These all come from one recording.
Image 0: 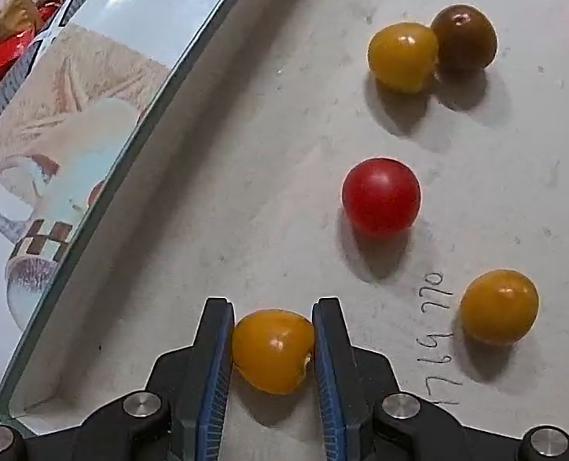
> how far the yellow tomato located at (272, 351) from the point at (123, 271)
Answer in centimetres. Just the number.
5.0
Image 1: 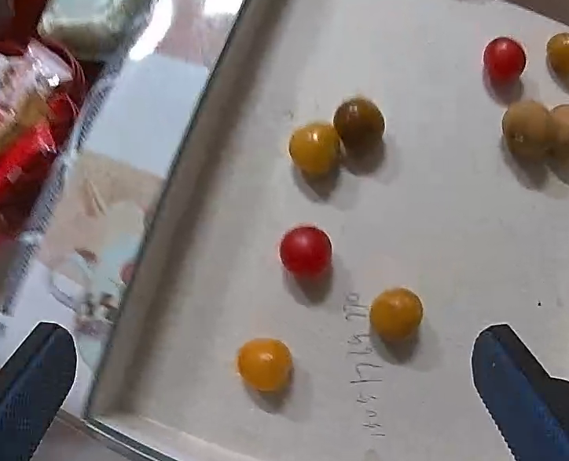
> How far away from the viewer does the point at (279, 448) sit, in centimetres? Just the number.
19.5
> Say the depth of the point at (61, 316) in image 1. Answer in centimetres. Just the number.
21.7
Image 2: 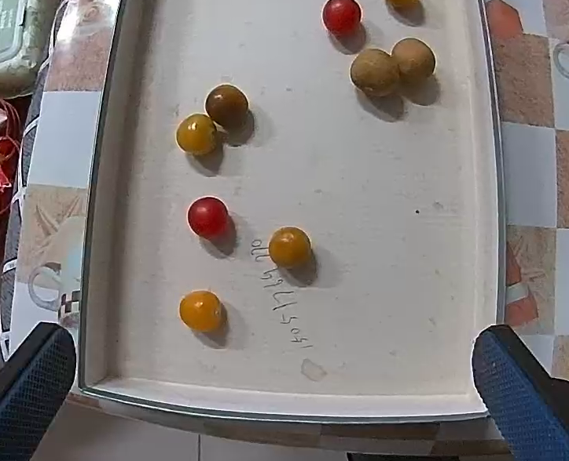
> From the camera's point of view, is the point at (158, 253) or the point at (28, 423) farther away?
point at (158, 253)
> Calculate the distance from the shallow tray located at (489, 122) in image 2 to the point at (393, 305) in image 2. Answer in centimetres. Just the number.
11.1
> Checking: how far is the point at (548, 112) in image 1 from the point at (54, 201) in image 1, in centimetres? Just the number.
25.4
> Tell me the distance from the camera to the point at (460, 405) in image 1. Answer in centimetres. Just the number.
19.4
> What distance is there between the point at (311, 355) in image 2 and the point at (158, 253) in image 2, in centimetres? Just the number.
10.0
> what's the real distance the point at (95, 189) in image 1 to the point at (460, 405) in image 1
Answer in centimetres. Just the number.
20.0
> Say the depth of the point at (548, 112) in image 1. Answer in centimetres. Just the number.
20.5
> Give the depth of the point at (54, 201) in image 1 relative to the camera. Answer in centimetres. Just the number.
23.2
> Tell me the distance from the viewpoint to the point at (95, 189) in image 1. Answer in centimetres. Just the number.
22.9
